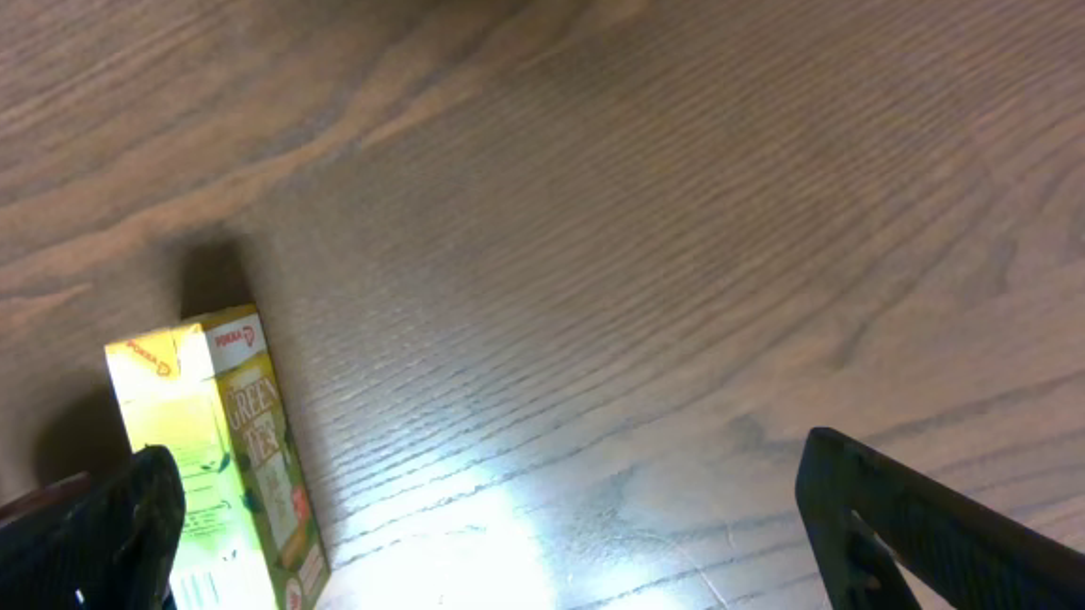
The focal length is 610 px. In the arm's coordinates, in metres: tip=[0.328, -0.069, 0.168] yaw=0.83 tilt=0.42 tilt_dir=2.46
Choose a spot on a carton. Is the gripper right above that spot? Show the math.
Carton: pixel (191, 371)
Going straight down, the gripper lands at: (488, 343)
Offset right in the picture ≈ -0.107 m
Offset up in the picture ≈ -0.004 m
Picture right, in the arm's axes = (cos(yaw), sin(yaw)) = (cos(0.83), sin(0.83)) = (0.675, 0.738)
Picture up, in the arm's axes = (-sin(yaw), cos(yaw)) = (-0.738, 0.675)
Move = offset right * picture right + offset up * picture up = -0.107 * (0.675, 0.738) + (-0.004) * (-0.738, 0.675) = (-0.069, -0.082) m
Goal = tip + move = (0.328, -0.069) + (-0.069, -0.082) = (0.259, -0.151) m
Length of the move = sqrt((-0.069)^2 + (-0.082)^2) = 0.107 m
Lined up (within 0.02 m)? 0.107 >= 0.02, so no
